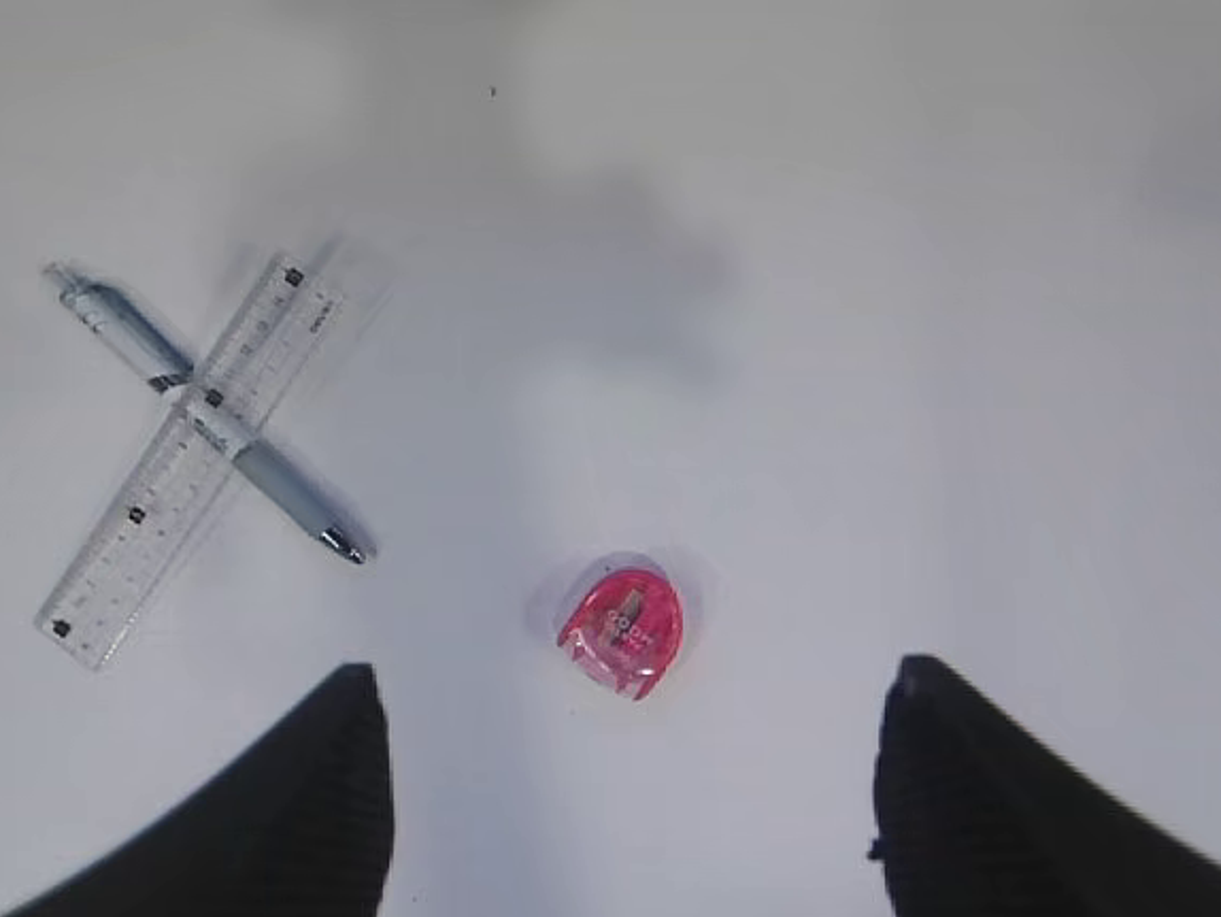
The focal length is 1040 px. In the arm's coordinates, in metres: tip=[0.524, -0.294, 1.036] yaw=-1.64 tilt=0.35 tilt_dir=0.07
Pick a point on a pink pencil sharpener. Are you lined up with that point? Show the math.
Pink pencil sharpener: pixel (622, 626)
Going straight down, the gripper lands at: (648, 486)
Gap right in the image ≈ -0.009 m
Gap up in the image ≈ -0.045 m
Image right, in the arm's axes = (cos(yaw), sin(yaw)) = (cos(-1.64), sin(-1.64)) = (-0.069, -0.998)
Image up, in the arm's axes = (-sin(yaw), cos(yaw)) = (0.998, -0.069)
Move = gap right × image right + gap up × image up = -0.009 × (-0.069, -0.998) + (-0.045) × (0.998, -0.069) = (-0.044, 0.012) m
Goal = tip + move = (0.524, -0.294) + (-0.044, 0.012) = (0.480, -0.282) m
Length of the move = √((-0.044)² + 0.012²) = 0.046 m
Lined up (within 0.02 m)? 0.046 ≥ 0.02, so no
